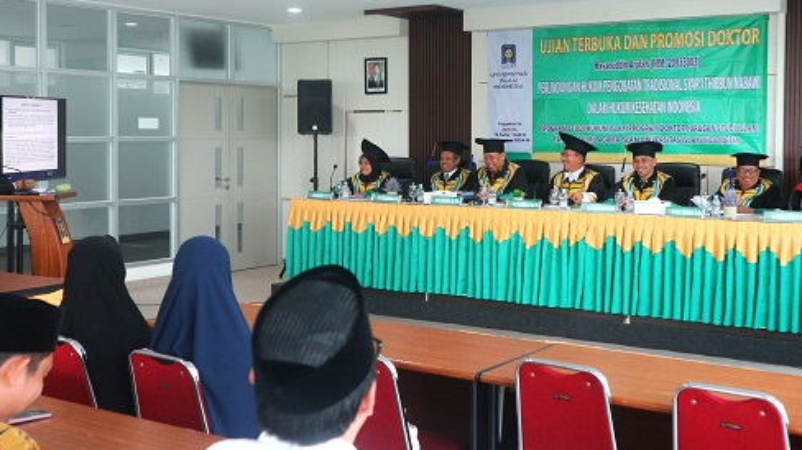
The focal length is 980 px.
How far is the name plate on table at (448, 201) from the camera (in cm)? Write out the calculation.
Endpoints: (430, 200), (463, 201)
Actual size ≈ 26.4 cm
Apparent size = √((463 - 430)² + (201 - 200)²) = 33 px
Distance from the camera = focal length · actual size / apparent size = 980 · 26.4 / 33 = 784.0 cm
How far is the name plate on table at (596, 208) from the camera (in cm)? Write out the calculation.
Endpoints: (579, 207), (617, 207)
Actual size ≈ 27.1 cm
Apparent size = 617 - 579 = 38 px
Distance from the camera = focal length · actual size / apparent size = 980 · 27.1 / 38 = 698.9 cm
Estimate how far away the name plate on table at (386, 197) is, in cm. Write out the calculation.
Endpoints: (370, 197), (401, 198)
Actual size ≈ 26.2 cm
Apparent size = √((401 - 370)² + (198 - 197)²) = 31 px
Distance from the camera = focal length · actual size / apparent size = 980 · 26.2 / 31 = 828.3 cm
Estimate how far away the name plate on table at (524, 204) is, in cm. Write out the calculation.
Endpoints: (506, 202), (541, 204)
Actual size ≈ 26.2 cm
Apparent size = √((541 - 506)² + (204 - 202)²) = 35 px
Distance from the camera = focal length · actual size / apparent size = 980 · 26.2 / 35 = 733.6 cm
